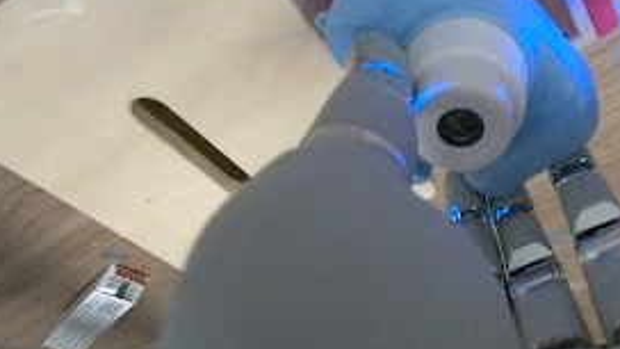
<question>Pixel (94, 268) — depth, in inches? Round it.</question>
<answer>20 inches, roughly.</answer>
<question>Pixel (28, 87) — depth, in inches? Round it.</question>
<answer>8 inches, roughly.</answer>
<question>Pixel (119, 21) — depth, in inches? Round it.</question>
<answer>7 inches, roughly.</answer>
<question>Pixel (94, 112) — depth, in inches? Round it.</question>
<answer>9 inches, roughly.</answer>
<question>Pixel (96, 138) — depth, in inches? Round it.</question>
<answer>9 inches, roughly.</answer>
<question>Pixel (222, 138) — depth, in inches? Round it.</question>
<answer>9 inches, roughly.</answer>
